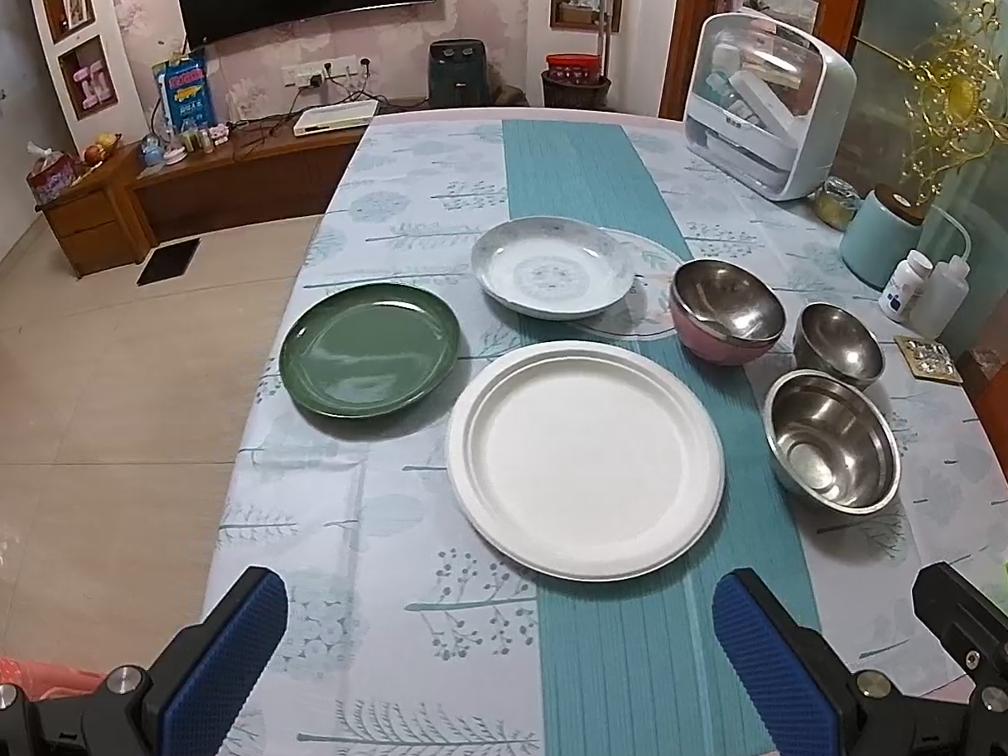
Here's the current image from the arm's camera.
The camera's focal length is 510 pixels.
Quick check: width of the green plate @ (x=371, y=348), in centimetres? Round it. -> 17 cm or so.
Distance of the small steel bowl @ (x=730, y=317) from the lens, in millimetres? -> Approximately 470 mm.
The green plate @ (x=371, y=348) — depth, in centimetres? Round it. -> Somewhere near 48 cm.
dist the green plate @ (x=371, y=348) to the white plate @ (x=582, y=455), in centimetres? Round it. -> Roughly 23 cm.
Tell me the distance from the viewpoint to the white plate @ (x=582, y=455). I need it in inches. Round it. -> Somewhere near 16 in.
